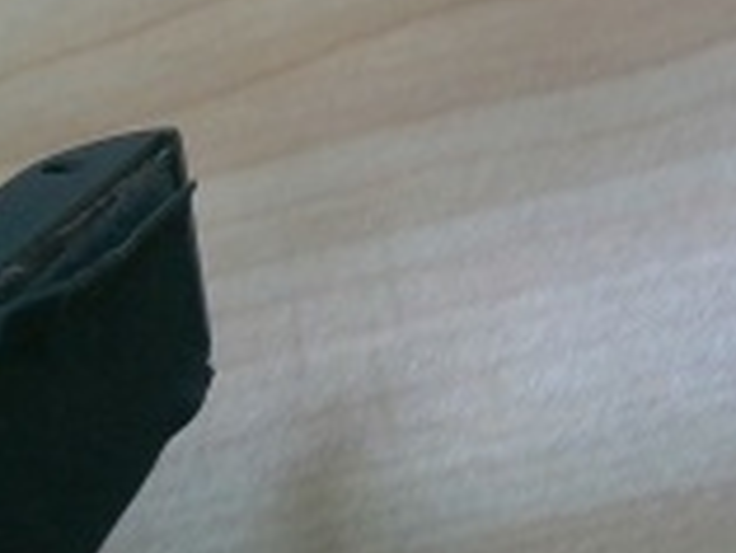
[request] Tell me the distance between the camera and the spot at 569,53.
Options: 133 mm | 233 mm | 408 mm
[reply] 133 mm
[request] Tell me the distance between the camera and the spot at 593,35.
Options: 27 mm | 134 mm | 46 mm | 78 mm
[reply] 134 mm
[request] The spot at 67,260 is less than 40 mm from camera, true?
Options: No | Yes
[reply] No
